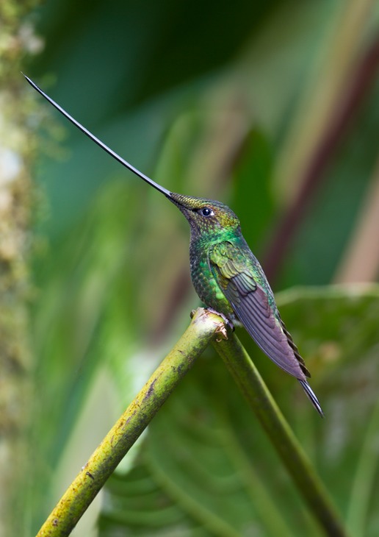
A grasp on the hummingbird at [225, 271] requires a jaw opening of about 2.9 cm.
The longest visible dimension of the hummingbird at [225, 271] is 20.0 cm.
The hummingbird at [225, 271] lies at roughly 48.9 cm from the camera.
